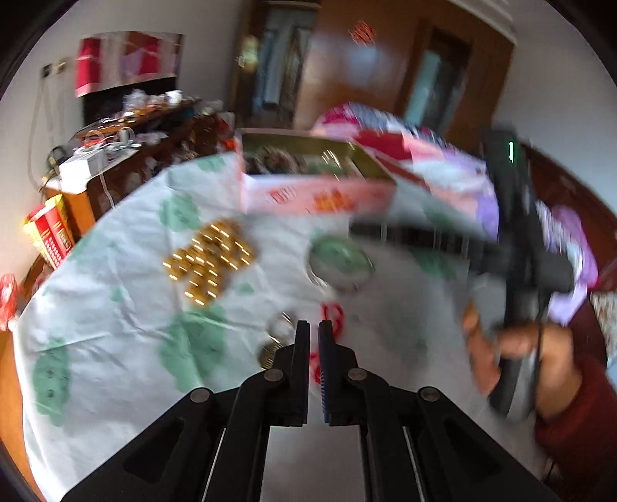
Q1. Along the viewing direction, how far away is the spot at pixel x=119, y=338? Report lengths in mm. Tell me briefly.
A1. From where the picture was taken, the spot at pixel x=119, y=338 is about 116 mm away.

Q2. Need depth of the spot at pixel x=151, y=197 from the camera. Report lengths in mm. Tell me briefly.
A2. In this image, the depth of the spot at pixel x=151, y=197 is roughly 222 mm.

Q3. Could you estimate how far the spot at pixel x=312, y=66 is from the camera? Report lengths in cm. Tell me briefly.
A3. Seen from the camera, the spot at pixel x=312, y=66 lies at a depth of 215.0 cm.

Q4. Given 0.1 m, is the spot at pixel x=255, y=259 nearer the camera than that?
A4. Nope.

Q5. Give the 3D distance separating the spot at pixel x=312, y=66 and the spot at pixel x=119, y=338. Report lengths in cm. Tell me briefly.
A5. Going straight from the spot at pixel x=312, y=66 to the spot at pixel x=119, y=338 covers 322.5 cm.

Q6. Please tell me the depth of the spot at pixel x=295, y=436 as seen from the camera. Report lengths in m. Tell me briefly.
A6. The spot at pixel x=295, y=436 is at a depth of 0.109 m.

